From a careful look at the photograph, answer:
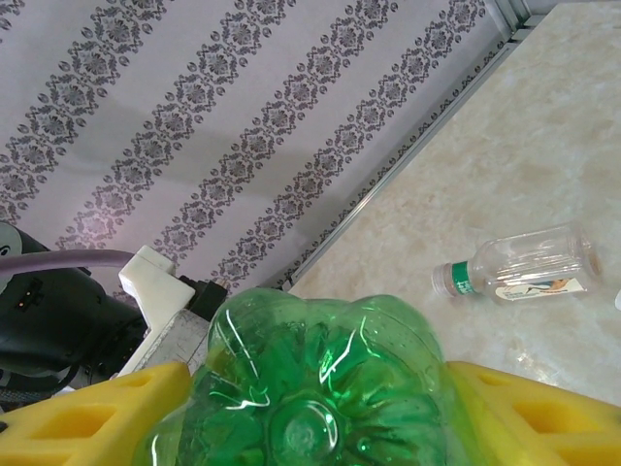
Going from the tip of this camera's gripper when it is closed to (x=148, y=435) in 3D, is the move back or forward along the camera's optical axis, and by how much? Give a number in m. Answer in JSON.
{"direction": "back", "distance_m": 0.020}

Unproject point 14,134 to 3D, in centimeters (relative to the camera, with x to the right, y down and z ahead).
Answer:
(-45.4, -15.7, 57.7)

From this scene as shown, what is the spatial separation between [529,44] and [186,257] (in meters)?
0.716

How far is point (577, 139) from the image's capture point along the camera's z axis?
0.467 meters

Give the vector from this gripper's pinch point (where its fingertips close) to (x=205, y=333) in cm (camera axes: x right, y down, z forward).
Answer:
(-3.9, -0.1, 4.4)

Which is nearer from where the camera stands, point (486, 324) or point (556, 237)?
point (556, 237)

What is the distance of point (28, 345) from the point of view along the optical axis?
0.171m

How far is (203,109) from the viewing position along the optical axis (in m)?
0.638

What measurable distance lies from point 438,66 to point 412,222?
33.1cm

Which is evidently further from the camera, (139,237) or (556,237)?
(139,237)

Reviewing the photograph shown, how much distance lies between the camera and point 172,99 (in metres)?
0.616

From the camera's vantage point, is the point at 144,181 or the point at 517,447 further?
the point at 144,181

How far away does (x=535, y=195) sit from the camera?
1.544ft

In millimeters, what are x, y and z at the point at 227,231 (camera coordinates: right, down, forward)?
(-166, -11, 761)

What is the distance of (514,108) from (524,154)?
0.102 meters

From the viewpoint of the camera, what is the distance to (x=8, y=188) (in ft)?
2.001

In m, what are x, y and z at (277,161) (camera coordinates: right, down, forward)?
(-0.062, -0.142, 0.720)

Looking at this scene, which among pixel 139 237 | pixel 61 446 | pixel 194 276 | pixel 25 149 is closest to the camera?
pixel 61 446

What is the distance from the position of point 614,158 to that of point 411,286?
277mm

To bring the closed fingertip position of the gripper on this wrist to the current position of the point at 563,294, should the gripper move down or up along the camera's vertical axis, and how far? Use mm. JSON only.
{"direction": "down", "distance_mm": 24}

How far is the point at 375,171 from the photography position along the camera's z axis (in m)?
0.787

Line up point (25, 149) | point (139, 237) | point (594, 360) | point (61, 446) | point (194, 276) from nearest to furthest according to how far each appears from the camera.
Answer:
point (61, 446) → point (594, 360) → point (25, 149) → point (139, 237) → point (194, 276)

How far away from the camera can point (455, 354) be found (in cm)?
43.9

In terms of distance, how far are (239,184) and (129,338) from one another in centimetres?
53.4

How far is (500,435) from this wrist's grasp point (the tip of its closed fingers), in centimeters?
4.3

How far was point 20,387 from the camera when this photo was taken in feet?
0.718

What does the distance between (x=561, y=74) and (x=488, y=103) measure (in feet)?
0.344
